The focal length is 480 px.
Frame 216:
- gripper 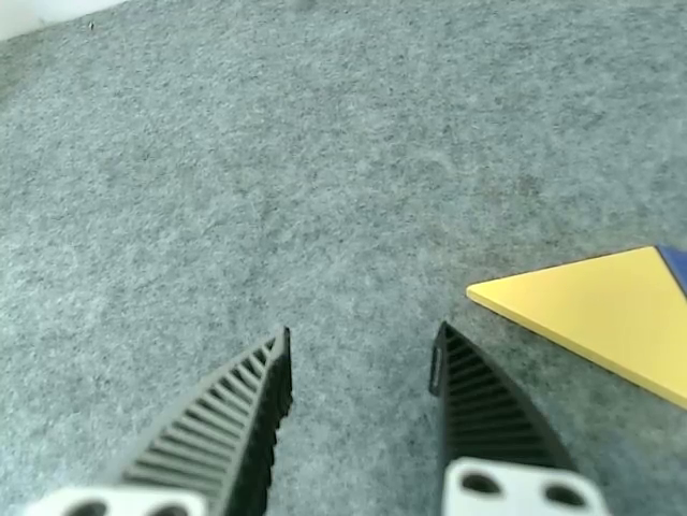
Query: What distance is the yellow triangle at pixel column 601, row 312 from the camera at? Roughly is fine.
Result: About 7 inches.
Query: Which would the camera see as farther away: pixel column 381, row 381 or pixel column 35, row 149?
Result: Pixel column 35, row 149.
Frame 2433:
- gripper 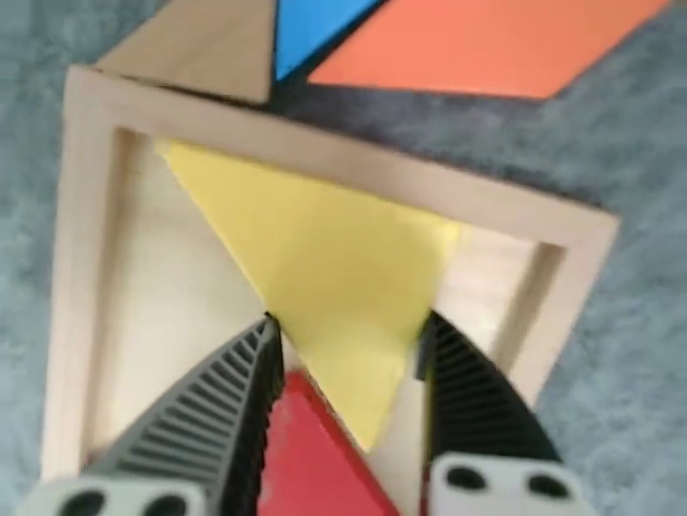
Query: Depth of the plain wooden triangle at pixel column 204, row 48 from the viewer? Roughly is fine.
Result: About 4 inches.
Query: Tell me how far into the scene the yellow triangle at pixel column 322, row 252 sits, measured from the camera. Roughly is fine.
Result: About 4 inches.
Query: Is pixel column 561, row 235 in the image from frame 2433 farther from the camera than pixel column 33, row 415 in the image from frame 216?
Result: No.
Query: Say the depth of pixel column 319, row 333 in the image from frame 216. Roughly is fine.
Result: About 8 inches.
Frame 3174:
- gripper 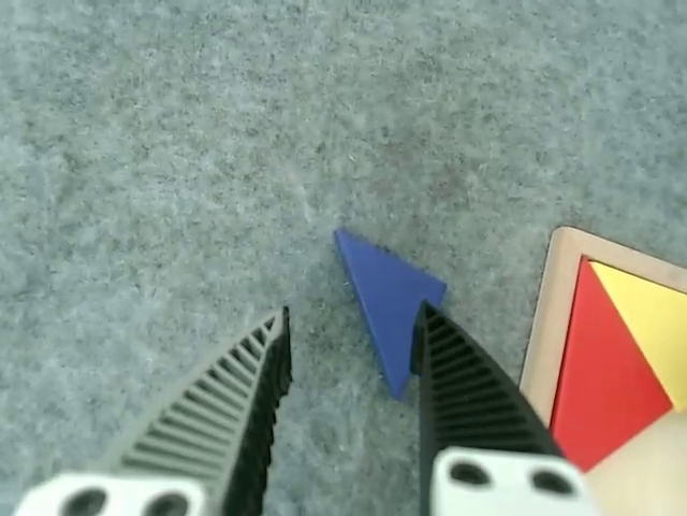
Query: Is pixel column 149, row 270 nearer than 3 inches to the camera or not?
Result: No.
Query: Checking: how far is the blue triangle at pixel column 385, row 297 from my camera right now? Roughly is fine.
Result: About 7 inches.
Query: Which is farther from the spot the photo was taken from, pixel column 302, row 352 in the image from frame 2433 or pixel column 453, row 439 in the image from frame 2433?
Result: Pixel column 302, row 352 in the image from frame 2433.
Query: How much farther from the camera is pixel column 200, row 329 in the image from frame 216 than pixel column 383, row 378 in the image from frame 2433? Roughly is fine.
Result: 4 inches.
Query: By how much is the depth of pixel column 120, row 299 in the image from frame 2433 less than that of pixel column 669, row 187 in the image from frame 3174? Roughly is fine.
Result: 4 inches.
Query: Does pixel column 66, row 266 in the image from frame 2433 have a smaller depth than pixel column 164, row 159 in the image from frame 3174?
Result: Yes.
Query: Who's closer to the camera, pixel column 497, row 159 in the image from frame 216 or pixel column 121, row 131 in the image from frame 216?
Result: Pixel column 497, row 159 in the image from frame 216.
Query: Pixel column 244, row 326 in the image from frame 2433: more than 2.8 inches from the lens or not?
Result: Yes.
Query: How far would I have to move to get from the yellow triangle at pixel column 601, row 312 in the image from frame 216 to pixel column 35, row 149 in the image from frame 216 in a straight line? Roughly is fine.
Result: About 13 inches.
